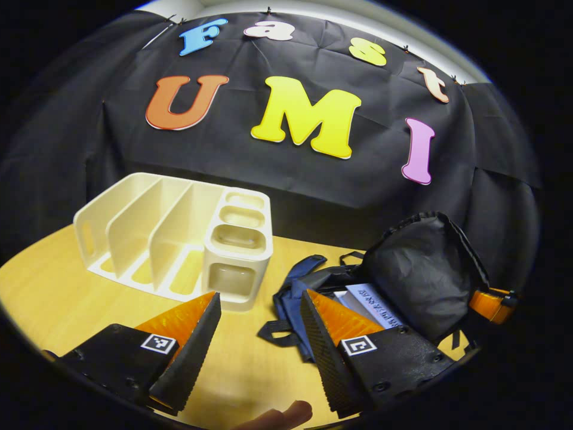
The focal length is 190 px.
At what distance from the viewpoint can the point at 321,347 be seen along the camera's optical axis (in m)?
0.073

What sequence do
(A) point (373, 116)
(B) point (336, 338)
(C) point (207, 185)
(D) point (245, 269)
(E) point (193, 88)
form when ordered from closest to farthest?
(B) point (336, 338) → (D) point (245, 269) → (C) point (207, 185) → (E) point (193, 88) → (A) point (373, 116)

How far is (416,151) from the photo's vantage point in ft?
1.847

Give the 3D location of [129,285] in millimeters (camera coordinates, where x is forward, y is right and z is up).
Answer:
(206, -249, -131)

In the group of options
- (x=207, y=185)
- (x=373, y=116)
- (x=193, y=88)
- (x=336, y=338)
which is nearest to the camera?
(x=336, y=338)

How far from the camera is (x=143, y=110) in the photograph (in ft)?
1.489

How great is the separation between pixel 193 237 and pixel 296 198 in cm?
35.9

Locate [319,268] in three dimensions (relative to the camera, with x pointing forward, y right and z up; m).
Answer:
(0.526, 0.099, -0.176)

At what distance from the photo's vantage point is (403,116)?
554 mm

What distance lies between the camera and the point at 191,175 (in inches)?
22.63

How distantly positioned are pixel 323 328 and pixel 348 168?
0.623 meters

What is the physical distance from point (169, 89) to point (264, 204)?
2.117ft

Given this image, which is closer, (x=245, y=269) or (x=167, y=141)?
(x=245, y=269)

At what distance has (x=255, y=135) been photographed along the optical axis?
58.2cm

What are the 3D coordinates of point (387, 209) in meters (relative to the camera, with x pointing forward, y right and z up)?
(0.644, 0.385, 0.025)

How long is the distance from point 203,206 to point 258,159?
0.937 feet

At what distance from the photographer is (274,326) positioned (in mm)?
257

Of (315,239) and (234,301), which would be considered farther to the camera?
(315,239)

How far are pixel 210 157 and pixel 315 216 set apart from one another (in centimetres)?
42.6

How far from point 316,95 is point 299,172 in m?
0.340

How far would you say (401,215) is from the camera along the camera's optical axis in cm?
65.0

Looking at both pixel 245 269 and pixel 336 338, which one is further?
pixel 245 269

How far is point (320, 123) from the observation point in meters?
0.583
